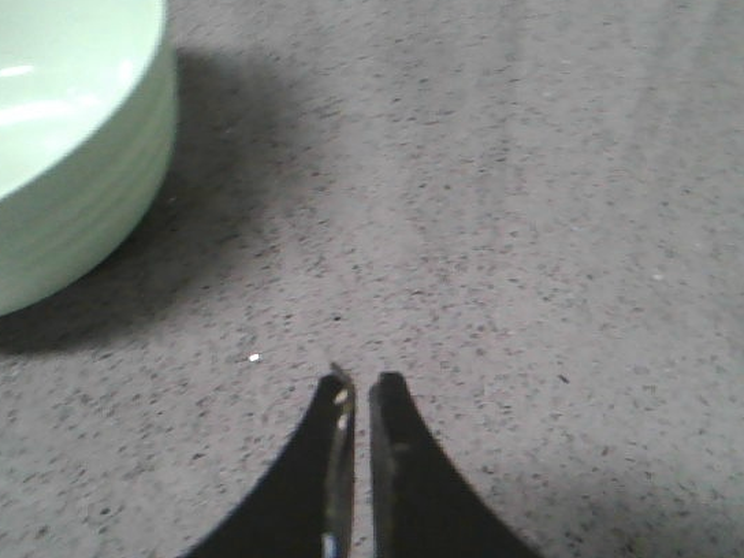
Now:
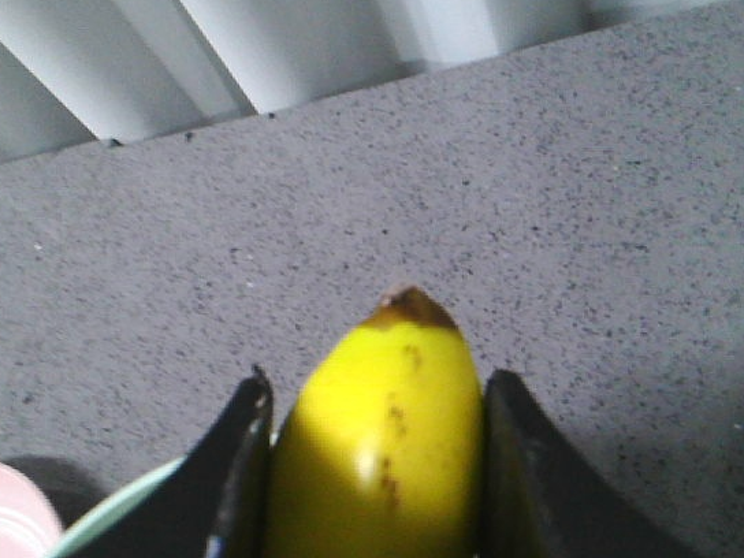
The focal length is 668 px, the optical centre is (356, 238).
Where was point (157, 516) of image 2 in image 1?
on the gripper
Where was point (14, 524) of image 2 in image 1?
out of view
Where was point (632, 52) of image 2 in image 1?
out of view
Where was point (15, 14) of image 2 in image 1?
out of view
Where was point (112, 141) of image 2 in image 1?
out of view
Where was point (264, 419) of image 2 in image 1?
on the gripper
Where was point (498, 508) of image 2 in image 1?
on the gripper
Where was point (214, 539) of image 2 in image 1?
on the gripper
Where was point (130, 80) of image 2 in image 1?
out of view
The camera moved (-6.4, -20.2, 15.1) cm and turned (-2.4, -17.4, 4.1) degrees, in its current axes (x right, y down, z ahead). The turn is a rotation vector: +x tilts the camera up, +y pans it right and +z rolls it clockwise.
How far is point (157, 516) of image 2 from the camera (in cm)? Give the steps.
Same point in image 1: it moves with the camera, so can't triangulate
Estimated depth ≈ 7.4 cm
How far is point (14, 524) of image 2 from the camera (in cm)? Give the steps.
Same point in image 1: out of view, so can't triangulate
Estimated depth ≈ 30.6 cm
